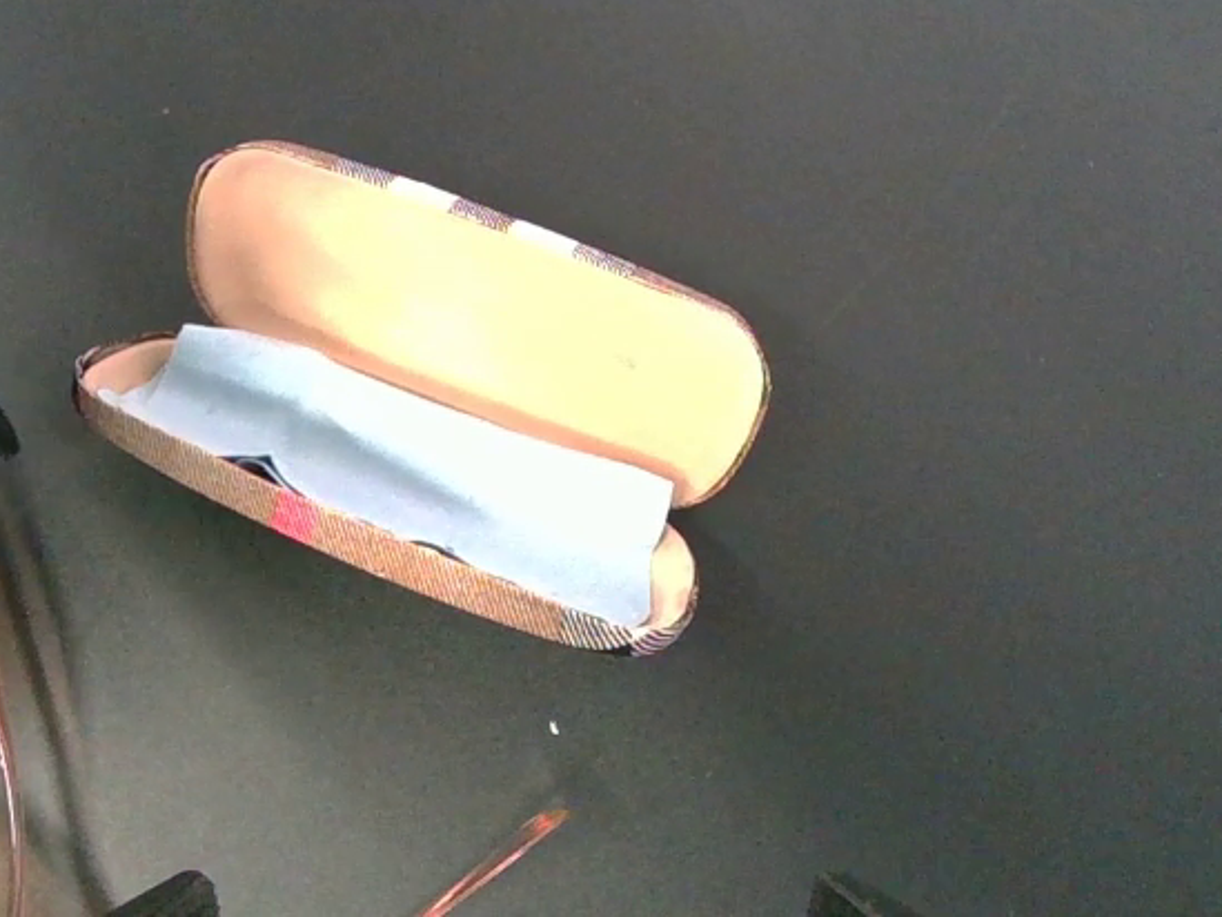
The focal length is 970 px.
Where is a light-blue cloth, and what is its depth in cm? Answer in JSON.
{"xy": [530, 506], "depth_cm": 24.1}
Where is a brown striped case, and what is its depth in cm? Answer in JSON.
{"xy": [346, 261], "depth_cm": 25.2}
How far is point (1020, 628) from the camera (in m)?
0.26
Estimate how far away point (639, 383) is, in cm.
23.3
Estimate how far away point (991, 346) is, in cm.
28.8
